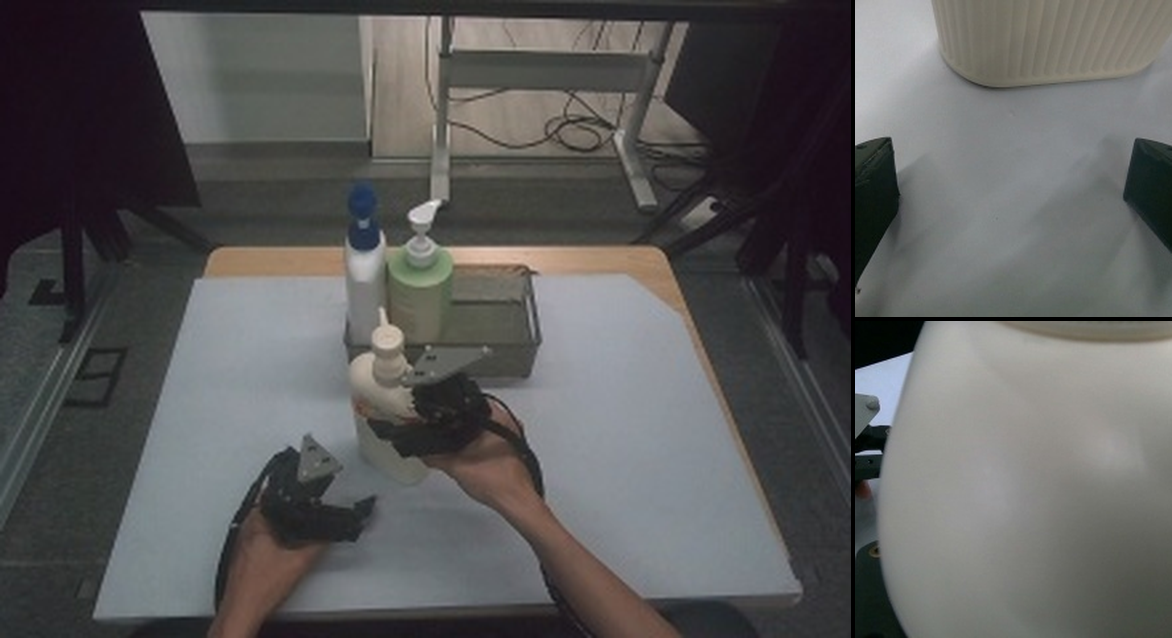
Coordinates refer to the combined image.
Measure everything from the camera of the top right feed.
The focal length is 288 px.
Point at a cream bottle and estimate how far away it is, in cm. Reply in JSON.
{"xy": [1057, 40], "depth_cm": 10.3}
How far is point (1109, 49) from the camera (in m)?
0.110
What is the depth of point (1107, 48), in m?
0.110
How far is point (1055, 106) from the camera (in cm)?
11.8
